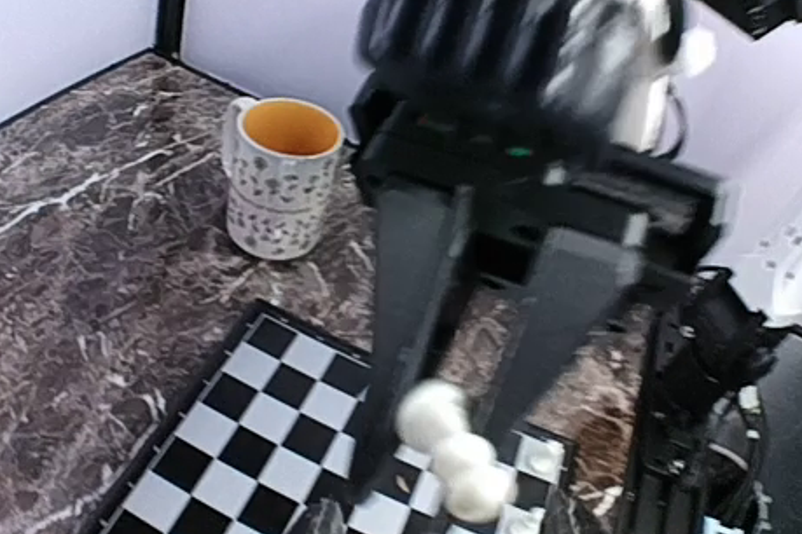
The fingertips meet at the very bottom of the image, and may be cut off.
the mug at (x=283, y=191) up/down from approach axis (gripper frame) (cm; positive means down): 8.8
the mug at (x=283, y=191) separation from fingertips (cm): 39.8
